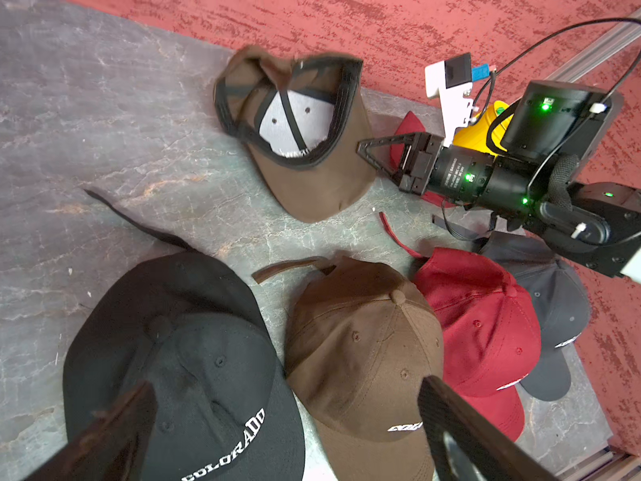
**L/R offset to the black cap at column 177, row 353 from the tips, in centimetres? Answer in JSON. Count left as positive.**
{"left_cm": 8}

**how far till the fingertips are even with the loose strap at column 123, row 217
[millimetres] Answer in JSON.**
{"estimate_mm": 223}

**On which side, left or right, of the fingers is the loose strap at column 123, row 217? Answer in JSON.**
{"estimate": "left"}

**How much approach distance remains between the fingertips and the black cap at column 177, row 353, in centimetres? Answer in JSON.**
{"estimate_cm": 7}

